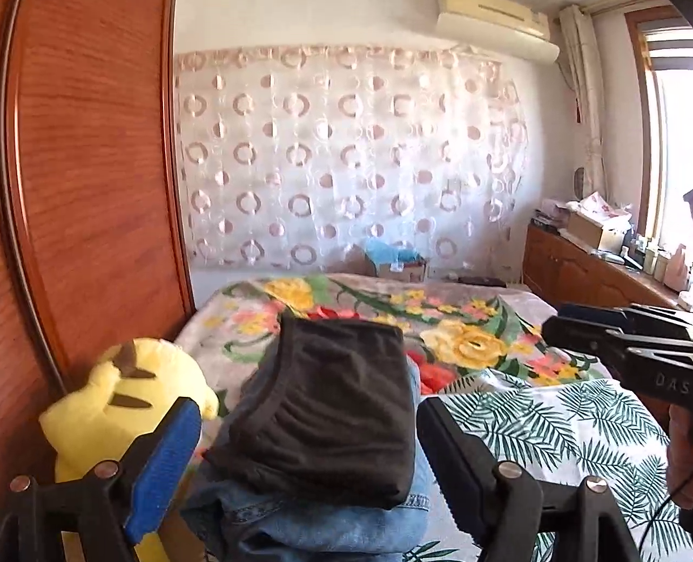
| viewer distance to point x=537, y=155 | 6.2 ft |
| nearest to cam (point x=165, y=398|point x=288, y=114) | Point x=165, y=398 |
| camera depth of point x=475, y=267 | 6.9 ft |
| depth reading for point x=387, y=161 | 6.3 ft |
